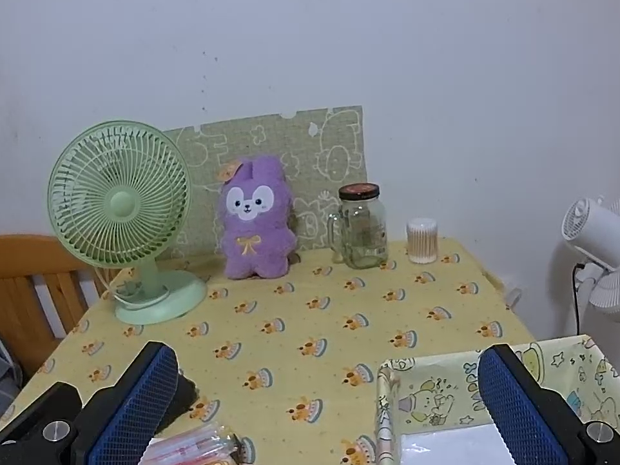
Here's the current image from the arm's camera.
### Would a ruler show the purple plush bunny @ <260, 240> as wider than 300 millimeters?
No.

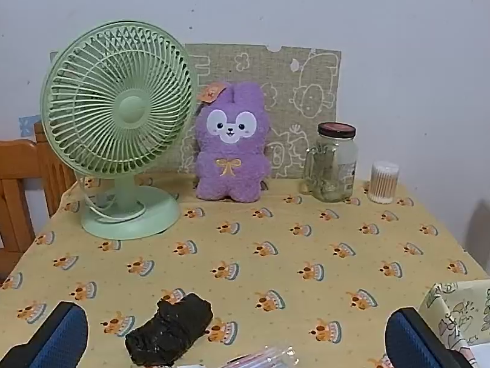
### Would a ruler show the purple plush @ <232, 166> as wider than 80 millimeters?
Yes.

